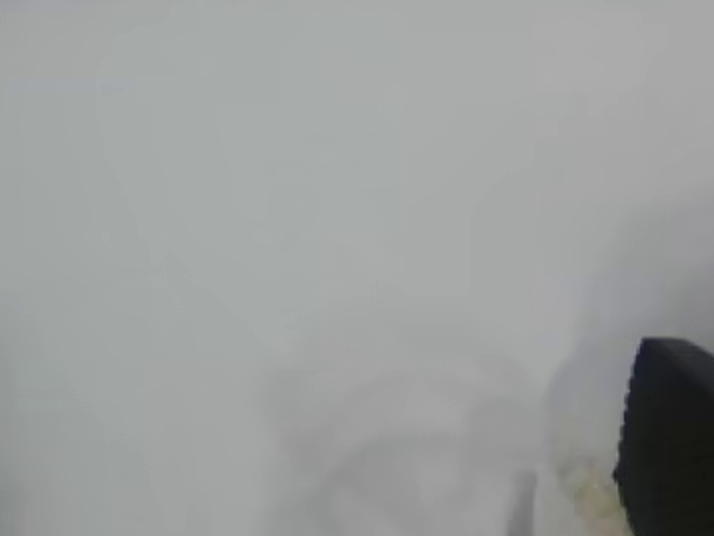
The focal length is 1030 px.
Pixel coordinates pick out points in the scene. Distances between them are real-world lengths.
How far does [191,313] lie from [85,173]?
85 mm

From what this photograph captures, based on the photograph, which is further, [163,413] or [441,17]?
[441,17]

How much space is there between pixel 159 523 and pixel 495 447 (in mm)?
103

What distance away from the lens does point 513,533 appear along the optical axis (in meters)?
0.307

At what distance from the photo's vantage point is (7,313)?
36.2cm

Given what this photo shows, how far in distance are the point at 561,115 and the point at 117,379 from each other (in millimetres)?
202

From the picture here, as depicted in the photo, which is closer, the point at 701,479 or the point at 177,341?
the point at 701,479

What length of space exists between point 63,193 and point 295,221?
9.3cm

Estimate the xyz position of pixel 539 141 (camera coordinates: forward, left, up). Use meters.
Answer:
(0.407, -0.071, 0.050)

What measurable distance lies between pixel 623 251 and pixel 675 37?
0.124 metres

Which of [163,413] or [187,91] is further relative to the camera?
[187,91]

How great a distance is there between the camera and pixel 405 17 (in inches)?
18.01

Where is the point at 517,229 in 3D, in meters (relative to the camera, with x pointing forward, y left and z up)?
(0.379, -0.058, 0.014)

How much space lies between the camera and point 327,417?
33.2 cm

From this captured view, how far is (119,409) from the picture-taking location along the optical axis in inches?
13.26

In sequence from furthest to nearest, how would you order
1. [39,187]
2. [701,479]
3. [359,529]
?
[39,187]
[359,529]
[701,479]

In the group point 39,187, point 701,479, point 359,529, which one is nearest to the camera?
point 701,479

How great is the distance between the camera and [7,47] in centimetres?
45.1

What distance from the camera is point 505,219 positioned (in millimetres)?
382

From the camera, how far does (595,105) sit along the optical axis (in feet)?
1.371

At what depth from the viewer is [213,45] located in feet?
1.475

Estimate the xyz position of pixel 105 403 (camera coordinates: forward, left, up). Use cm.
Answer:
(33.8, 8.2, -4.4)

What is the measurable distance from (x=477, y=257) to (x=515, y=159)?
0.170 feet
